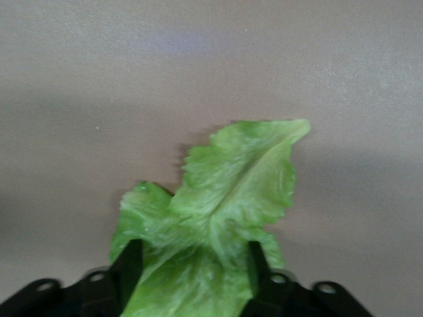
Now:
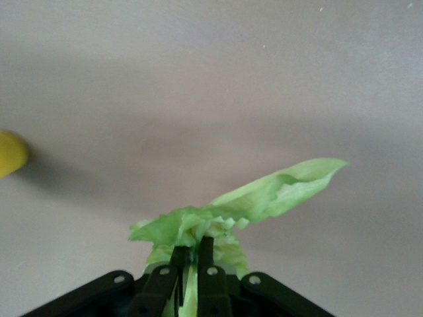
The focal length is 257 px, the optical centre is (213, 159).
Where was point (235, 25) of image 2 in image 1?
out of view
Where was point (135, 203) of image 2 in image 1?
[84, 246]
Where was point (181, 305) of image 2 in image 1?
moved
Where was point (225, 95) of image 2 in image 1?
[243, 40]
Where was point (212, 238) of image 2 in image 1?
on the gripper
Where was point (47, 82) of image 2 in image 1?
out of view
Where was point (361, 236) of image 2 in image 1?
out of view
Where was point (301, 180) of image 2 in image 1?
moved
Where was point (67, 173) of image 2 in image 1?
out of view
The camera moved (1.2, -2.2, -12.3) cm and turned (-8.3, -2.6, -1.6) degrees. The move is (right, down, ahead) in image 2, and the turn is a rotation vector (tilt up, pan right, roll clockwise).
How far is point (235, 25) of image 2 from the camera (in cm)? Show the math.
Same point in image 1: out of view, so can't triangulate
Depth ≈ 22.8 cm
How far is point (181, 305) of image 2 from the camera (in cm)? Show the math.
Same point in image 1: it moved, so can't triangulate
Depth ≈ 13.4 cm
